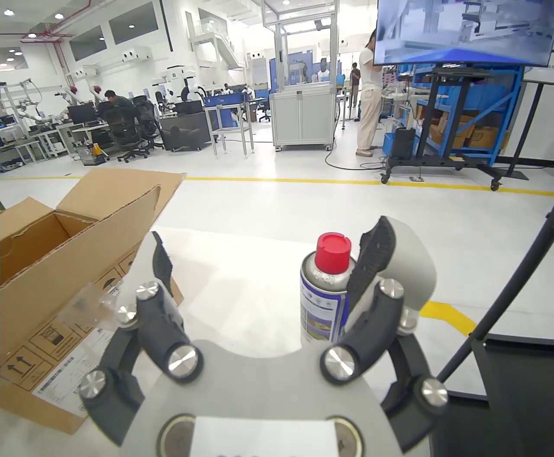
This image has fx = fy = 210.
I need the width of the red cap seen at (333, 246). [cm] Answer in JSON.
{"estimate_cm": 3.2}
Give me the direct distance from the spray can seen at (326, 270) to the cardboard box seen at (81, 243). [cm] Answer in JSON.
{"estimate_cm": 22.3}
